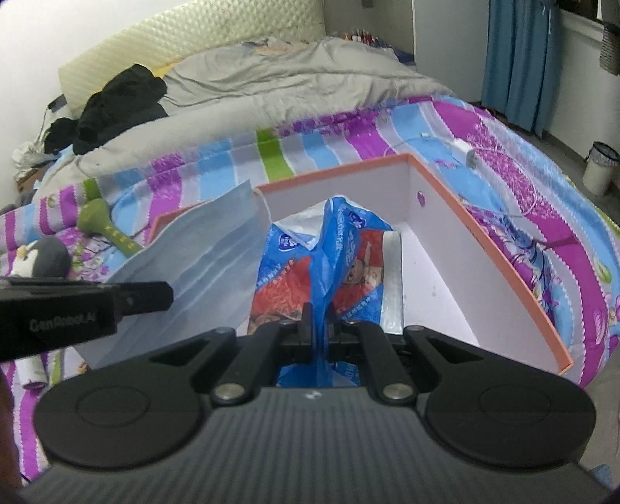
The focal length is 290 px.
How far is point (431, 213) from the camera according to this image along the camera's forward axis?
0.329 meters

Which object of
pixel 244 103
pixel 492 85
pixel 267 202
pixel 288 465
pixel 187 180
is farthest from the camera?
pixel 492 85

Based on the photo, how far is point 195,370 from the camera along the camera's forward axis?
0.219 feet

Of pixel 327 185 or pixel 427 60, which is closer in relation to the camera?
pixel 327 185

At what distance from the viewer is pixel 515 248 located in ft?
0.954

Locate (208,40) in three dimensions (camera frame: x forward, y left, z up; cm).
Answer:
(138.2, 65.3, 125.1)

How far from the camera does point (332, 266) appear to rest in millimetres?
144

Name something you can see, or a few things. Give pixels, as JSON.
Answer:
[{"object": "penguin plush", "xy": [43, 256]}]

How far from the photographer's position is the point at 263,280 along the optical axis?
18.8 cm

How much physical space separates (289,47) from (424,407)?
1.309 meters

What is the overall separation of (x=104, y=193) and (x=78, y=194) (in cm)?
8.6

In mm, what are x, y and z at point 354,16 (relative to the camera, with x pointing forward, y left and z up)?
(1550, -287, 1579)

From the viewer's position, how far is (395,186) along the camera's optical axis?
1.214ft

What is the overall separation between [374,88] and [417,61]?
122.0 cm

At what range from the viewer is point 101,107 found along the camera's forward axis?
0.784 metres

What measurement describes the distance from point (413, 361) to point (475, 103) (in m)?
2.463

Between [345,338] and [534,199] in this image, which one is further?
[534,199]

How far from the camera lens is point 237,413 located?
0.053m
